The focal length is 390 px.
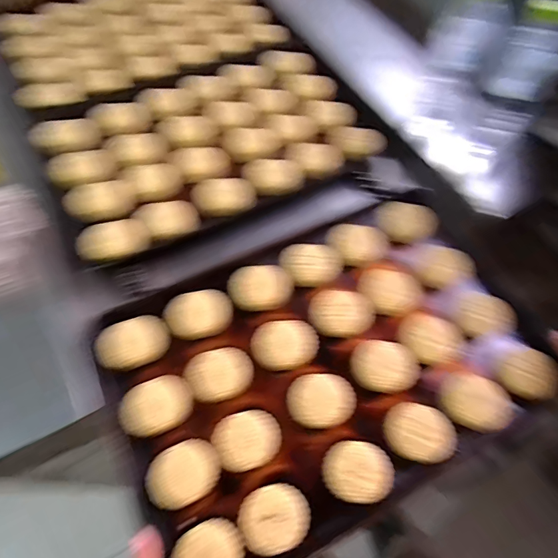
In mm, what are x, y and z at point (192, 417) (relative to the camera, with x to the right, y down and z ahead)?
(-114, 183, 510)

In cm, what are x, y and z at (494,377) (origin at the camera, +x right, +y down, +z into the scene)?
(29.9, 13.6, 53.6)

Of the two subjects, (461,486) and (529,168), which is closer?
(529,168)

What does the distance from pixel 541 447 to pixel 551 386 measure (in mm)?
959

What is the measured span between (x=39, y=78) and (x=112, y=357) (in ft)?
2.202

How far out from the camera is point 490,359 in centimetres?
54.2

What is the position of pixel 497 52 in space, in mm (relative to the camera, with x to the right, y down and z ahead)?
(315, -326, 557)

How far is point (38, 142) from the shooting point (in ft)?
2.358

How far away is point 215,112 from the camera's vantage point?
771mm

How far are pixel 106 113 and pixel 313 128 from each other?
406mm

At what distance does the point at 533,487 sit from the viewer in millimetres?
1245

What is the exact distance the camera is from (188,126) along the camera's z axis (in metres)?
0.749

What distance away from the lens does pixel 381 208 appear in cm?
67.3

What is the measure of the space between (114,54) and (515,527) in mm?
1740

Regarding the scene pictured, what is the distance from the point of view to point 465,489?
49.78 inches

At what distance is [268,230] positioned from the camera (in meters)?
0.689

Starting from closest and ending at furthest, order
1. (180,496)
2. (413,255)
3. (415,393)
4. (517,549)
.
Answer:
(180,496) < (415,393) < (413,255) < (517,549)

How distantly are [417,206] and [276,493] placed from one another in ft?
1.587

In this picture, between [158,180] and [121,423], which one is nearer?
[121,423]

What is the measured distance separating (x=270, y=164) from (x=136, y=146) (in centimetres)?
26.0

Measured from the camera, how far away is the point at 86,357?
516 millimetres

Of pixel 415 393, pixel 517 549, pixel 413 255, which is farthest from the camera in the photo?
pixel 517 549

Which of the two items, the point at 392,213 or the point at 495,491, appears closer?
the point at 392,213
